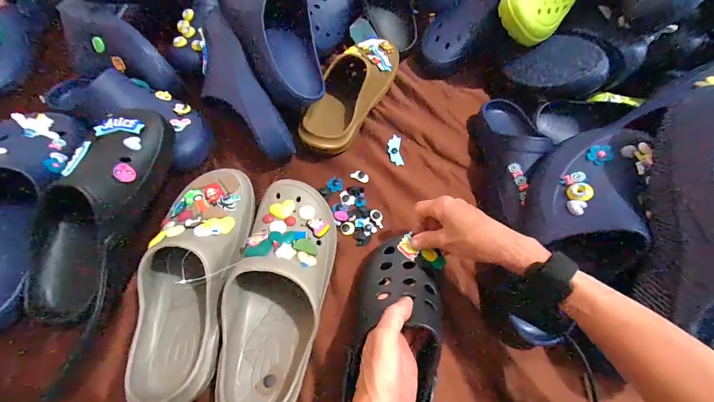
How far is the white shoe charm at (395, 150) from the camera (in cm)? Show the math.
Edges: (394, 134), (398, 166)
Actual size ≈ 5.7 cm
Apparent size = √((398 − 394)² + (166 − 134)²) = 32 px
Focal length ≈ 310 px
Depth = focal length × actual size ÷ apparent size = 310 × 5.7 ÷ 32 = 55.2 cm
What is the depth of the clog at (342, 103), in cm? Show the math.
Edges: (386, 39), (310, 148)
Actual size ≈ 23.7 cm
Apparent size = √((386 − 310)² + (148 − 39)²) = 133 px
Depth = focal length × actual size ÷ apparent size = 310 × 23.7 ÷ 133 = 55.2 cm
